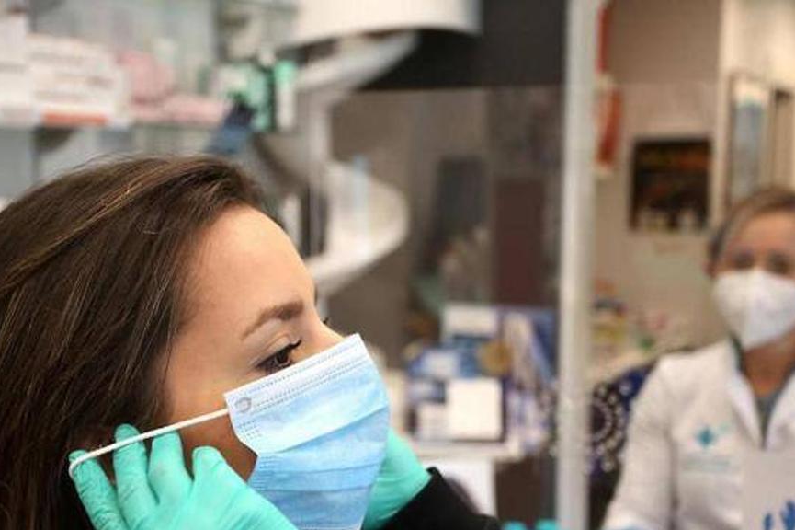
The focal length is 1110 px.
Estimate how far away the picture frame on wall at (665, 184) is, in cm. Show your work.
Edges: (670, 137), (670, 232)
Physical size ≈ 18.3 cm
Size in pixels = 232 - 137 = 95 px
Distance from the camera = focal length · physical size / size in pixels = 1110 · 18.3 / 95 = 213.8 cm
